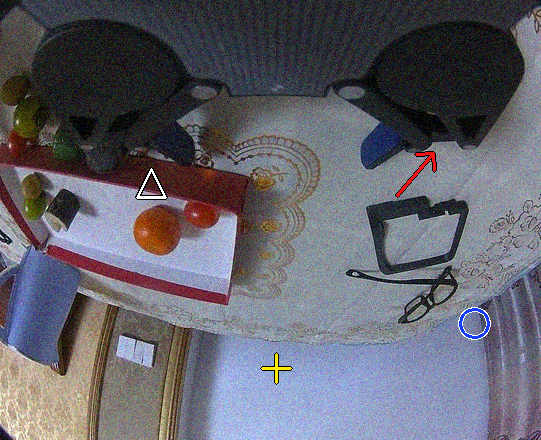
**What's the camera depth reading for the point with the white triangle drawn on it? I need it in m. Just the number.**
0.147

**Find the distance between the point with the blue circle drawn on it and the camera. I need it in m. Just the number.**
0.798

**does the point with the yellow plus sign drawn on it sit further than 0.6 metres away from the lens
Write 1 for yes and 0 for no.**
1

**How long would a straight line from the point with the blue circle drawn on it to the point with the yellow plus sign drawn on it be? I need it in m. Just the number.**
0.877

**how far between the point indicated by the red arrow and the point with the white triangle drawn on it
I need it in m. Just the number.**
0.188

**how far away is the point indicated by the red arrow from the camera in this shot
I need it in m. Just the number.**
0.141

